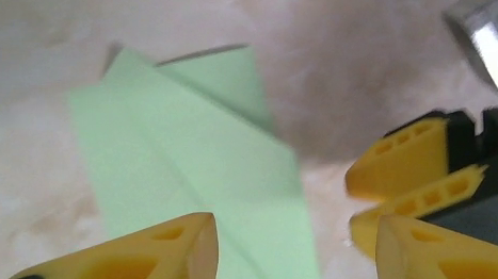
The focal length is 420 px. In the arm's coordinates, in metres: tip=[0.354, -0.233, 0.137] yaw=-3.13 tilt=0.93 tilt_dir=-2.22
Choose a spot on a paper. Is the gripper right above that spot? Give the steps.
Paper: at (171, 153)
Where the gripper would land: (121, 206)
Error right in the picture ≈ 0.021 m
Error up in the picture ≈ 0.024 m
Picture right, in the arm's axes = (cos(yaw), sin(yaw)) = (cos(-3.13), sin(-3.13)) = (-1.000, -0.012)
Picture up, in the arm's axes = (-sin(yaw), cos(yaw)) = (0.012, -1.000)
Move = error right × picture right + error up × picture up = 0.021 × (-1.000, -0.012) + 0.024 × (0.012, -1.000) = (-0.021, -0.024) m
Goal = tip + move = (0.354, -0.233) + (-0.021, -0.024) = (0.333, -0.257) m
Length of the move = √((-0.021)² + (-0.024)²) = 0.032 m
Lined up (within 0.02 m)? 0.032 ≥ 0.02, so no
